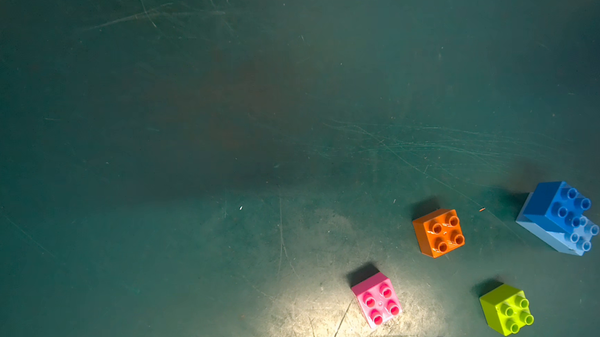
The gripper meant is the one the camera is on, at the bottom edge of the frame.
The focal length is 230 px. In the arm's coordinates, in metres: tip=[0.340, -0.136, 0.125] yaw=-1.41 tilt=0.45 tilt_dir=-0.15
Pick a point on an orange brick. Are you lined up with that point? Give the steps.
Orange brick: at (439, 235)
Spot straight below the gripper: (301, 259)
Offset right in the picture ≈ 0.117 m
Offset up in the picture ≈ 0.018 m
Picture right, in the arm's axes = (cos(yaw), sin(yaw)) = (cos(-1.41), sin(-1.41)) = (0.160, -0.987)
Picture up, in the arm's axes = (-sin(yaw), cos(yaw)) = (0.987, 0.160)
Move = offset right × picture right + offset up × picture up = 0.117 × (0.160, -0.987) + 0.018 × (0.987, 0.160) = (0.036, -0.113) m
New position = tip + move = (0.340, -0.136) + (0.036, -0.113) = (0.376, -0.249) m
Distance to move = √(0.036² + (-0.113)²) = 0.119 m
Lined up (within 0.02 m)? 0.119 ≥ 0.02, so no
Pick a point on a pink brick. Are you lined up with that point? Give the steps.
Pink brick: at (374, 292)
Spot straight below the gripper: (301, 259)
Offset right in the picture ≈ 0.060 m
Offset up in the picture ≈ -0.024 m
Picture right, in the arm's axes = (cos(yaw), sin(yaw)) = (cos(-1.41), sin(-1.41)) = (0.160, -0.987)
Picture up, in the arm's axes = (-sin(yaw), cos(yaw)) = (0.987, 0.160)
Move = offset right × picture right + offset up × picture up = 0.060 × (0.160, -0.987) + (-0.024) × (0.987, 0.160) = (-0.014, -0.063) m
New position = tip + move = (0.340, -0.136) + (-0.014, -0.063) = (0.326, -0.199) m
Distance to move = √((-0.014)² + (-0.063)²) = 0.065 m
Lined up (within 0.02 m)? 0.065 ≥ 0.02, so no
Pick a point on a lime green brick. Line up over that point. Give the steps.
Lime green brick: at (504, 303)
Spot straight below the gripper: (301, 259)
Offset right in the picture ≈ 0.186 m
Offset up in the picture ≈ -0.043 m
Picture right, in the arm's axes = (cos(yaw), sin(yaw)) = (cos(-1.41), sin(-1.41)) = (0.160, -0.987)
Picture up, in the arm's axes = (-sin(yaw), cos(yaw)) = (0.987, 0.160)
Move = offset right × picture right + offset up × picture up = 0.186 × (0.160, -0.987) + (-0.043) × (0.987, 0.160) = (-0.013, -0.190) m
New position = tip + move = (0.340, -0.136) + (-0.013, -0.190) = (0.327, -0.326) m
Distance to move = √((-0.013)² + (-0.190)²) = 0.190 m
Lined up before the move (within 0.02 m)? 0.190 ≥ 0.02, so no
